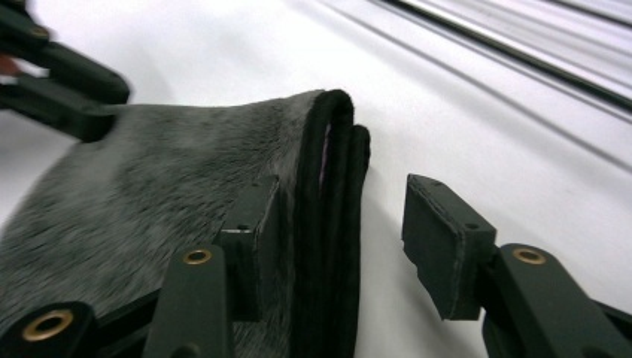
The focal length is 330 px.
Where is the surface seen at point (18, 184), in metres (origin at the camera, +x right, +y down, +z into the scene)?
(-0.165, 0.003, 0.178)

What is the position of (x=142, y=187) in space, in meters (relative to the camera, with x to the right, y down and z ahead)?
(-0.071, 0.004, 0.133)

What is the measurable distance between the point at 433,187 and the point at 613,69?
0.128 m

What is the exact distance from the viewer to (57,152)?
18.6cm

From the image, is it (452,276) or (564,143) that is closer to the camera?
(452,276)

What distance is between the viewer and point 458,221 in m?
0.071

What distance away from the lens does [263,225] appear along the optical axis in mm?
74

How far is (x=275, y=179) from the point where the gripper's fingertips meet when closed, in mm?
27

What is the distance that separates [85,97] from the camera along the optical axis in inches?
6.39

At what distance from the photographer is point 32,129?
0.666 feet

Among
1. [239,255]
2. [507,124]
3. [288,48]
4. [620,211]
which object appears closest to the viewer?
[239,255]

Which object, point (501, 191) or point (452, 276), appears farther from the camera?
point (501, 191)

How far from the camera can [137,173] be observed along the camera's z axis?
0.455ft

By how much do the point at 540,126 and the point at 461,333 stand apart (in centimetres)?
9.4

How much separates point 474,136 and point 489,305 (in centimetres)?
9.2

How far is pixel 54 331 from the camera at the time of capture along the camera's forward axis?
0.167 feet

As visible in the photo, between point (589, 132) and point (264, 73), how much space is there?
0.520 ft

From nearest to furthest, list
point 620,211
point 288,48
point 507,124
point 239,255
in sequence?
point 239,255 → point 620,211 → point 507,124 → point 288,48

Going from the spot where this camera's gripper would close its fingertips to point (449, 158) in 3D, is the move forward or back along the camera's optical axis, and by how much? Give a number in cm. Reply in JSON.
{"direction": "forward", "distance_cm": 2.5}

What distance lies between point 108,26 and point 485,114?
0.925 feet

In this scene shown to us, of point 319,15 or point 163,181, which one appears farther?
point 319,15

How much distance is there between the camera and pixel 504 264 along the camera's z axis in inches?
2.48

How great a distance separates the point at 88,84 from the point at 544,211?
21.6 centimetres

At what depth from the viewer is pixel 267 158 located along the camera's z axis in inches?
4.78

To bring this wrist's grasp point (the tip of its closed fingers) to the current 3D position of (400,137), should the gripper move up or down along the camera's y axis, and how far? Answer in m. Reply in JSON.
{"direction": "up", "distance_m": 0.025}

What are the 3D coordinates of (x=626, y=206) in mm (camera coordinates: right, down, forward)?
(110, 10, 114)

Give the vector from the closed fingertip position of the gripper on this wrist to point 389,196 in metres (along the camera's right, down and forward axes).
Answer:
(0.022, 0.001, 0.021)
